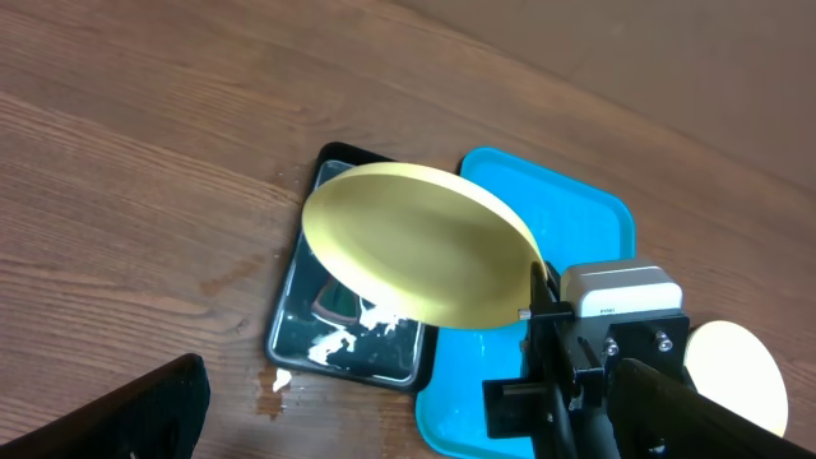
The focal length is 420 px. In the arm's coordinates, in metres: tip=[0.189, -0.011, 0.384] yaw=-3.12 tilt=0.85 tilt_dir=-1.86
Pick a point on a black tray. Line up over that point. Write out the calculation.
Black tray: pixel (319, 307)
Going straight down, the gripper lands at: (287, 374)
Error right in the picture ≈ 0.028 m
Error up in the picture ≈ 0.072 m
Picture right, in the arm's axes = (cos(yaw), sin(yaw)) = (cos(-3.12), sin(-3.12)) = (-1.000, -0.022)
Picture up, in the arm's axes = (-sin(yaw), cos(yaw)) = (0.022, -1.000)
Move = error right × picture right + error up × picture up = 0.028 × (-1.000, -0.022) + 0.072 × (0.022, -1.000) = (-0.026, -0.073) m
Target = tip + move = (0.189, -0.011) + (-0.026, -0.073) = (0.163, -0.084) m
Length of the move = √((-0.026)² + (-0.073)²) = 0.077 m
Lined up before the move (within 0.02 m)? 0.077 ≥ 0.02, so no
